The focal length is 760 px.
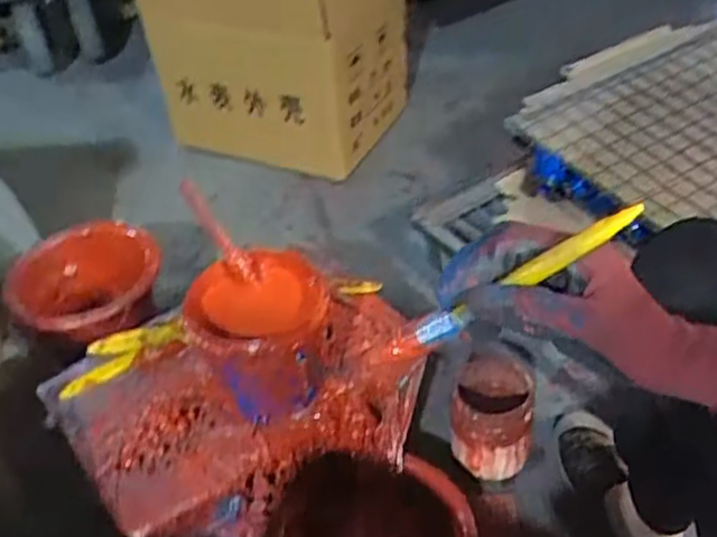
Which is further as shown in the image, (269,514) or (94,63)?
(94,63)

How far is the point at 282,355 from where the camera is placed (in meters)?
0.792

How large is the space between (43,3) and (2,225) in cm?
41.4

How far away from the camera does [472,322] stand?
0.443 meters

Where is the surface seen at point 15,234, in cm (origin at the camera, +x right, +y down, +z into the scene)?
(-48.1, -4.8, 107.0)

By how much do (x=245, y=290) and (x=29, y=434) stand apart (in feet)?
1.587

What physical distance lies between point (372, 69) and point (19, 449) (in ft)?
3.546

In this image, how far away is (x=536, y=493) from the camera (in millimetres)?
963

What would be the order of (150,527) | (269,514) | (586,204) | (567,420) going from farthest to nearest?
(567,420) → (269,514) → (150,527) → (586,204)

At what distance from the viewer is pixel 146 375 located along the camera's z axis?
88.4cm

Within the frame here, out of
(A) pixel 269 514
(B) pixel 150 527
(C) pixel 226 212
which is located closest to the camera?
(B) pixel 150 527

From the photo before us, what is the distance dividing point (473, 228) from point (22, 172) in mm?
785

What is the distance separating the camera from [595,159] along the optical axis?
0.606 metres

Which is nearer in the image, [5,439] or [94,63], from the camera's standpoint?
[5,439]

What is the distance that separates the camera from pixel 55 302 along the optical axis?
1124 mm

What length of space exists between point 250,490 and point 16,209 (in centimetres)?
52.9

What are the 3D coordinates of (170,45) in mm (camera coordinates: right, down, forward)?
(-261, -311, 1064)

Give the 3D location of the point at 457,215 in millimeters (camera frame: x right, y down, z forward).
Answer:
(162, -87, 1246)

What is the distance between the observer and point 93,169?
52.93 inches

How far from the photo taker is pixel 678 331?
0.437 m

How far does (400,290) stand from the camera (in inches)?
46.85

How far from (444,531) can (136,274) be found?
56.7cm

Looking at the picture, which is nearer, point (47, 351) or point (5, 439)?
point (5, 439)
